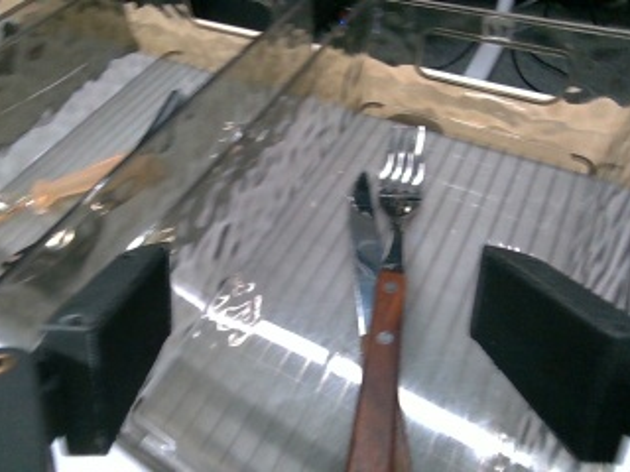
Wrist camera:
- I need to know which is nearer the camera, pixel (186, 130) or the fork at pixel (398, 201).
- Pretty sure it's pixel (186, 130).
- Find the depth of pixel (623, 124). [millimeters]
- 247 mm.
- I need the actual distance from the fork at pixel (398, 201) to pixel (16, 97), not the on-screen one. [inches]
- roughly 10.1 in
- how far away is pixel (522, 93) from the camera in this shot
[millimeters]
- 260 mm, roughly.
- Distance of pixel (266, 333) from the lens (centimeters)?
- Its depth is about 21.0 cm.
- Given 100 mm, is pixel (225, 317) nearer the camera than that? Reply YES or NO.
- NO
